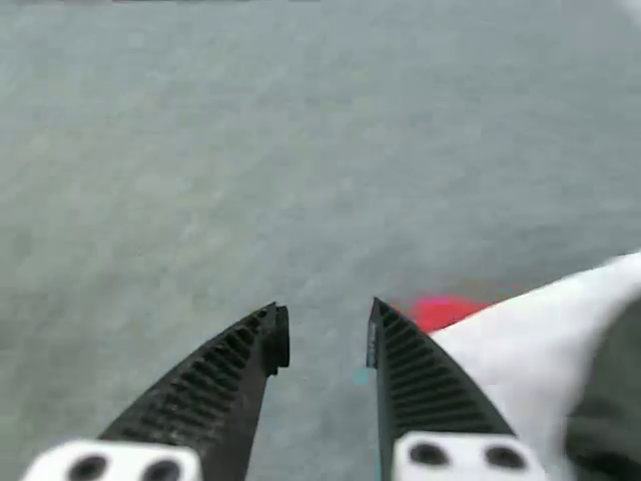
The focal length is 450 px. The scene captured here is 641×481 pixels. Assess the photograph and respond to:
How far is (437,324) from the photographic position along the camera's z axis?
0.263 meters

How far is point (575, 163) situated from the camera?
0.326 metres

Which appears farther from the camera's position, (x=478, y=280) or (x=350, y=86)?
(x=350, y=86)

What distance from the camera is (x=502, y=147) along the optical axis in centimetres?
33.1

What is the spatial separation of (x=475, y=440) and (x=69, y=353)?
26.1 centimetres

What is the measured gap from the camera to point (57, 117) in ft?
1.115

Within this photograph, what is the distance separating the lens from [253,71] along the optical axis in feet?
1.162

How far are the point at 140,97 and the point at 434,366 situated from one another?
12.48 inches

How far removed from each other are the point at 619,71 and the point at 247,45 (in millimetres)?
298

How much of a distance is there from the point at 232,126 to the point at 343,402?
8.01 inches

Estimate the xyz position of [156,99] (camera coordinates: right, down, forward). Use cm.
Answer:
(-11.8, -10.1, 34.2)

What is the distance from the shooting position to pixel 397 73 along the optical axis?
359mm

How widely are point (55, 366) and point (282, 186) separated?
0.575 feet

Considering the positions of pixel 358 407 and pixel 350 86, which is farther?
pixel 350 86

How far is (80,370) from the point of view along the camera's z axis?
26.5 centimetres

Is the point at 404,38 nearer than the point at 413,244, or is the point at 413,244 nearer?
the point at 413,244

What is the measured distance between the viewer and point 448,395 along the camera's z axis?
0.302 feet

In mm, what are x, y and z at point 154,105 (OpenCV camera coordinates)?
(-119, -96, 339)

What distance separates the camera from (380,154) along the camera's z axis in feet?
1.066

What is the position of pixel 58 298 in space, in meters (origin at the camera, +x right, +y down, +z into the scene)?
(-0.159, 0.040, 0.284)

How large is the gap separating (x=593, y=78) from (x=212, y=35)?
0.306 meters
